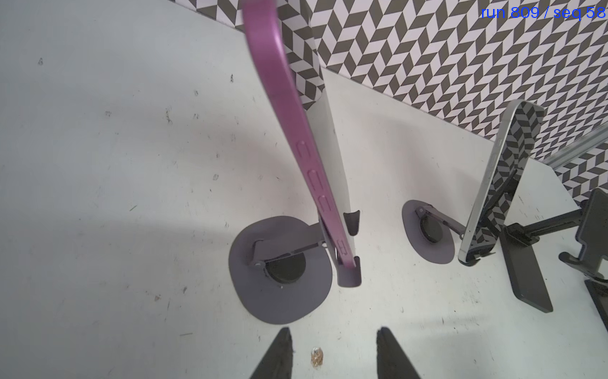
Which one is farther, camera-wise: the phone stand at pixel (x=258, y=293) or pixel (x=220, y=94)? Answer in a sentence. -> Of the phone stand at pixel (x=258, y=293) and pixel (x=220, y=94), the more distant from the viewpoint is pixel (x=220, y=94).
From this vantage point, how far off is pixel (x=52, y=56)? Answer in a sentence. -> Relative to the camera, pixel (x=52, y=56) sits at a depth of 23.0 centimetres.
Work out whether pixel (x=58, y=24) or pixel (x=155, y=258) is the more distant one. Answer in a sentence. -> Seen from the camera, of pixel (x=58, y=24) and pixel (x=155, y=258) the further one is pixel (x=58, y=24).
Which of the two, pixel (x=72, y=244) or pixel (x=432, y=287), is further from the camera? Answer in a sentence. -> Between pixel (x=432, y=287) and pixel (x=72, y=244), the one that lies farther from the camera is pixel (x=432, y=287).
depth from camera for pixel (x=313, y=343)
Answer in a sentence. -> The image puts pixel (x=313, y=343) at a depth of 18.2 centimetres.
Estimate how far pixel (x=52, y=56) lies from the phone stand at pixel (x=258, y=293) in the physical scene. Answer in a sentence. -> The direct distance between the phone stand at pixel (x=258, y=293) and pixel (x=52, y=56) works out to 25.8 centimetres.
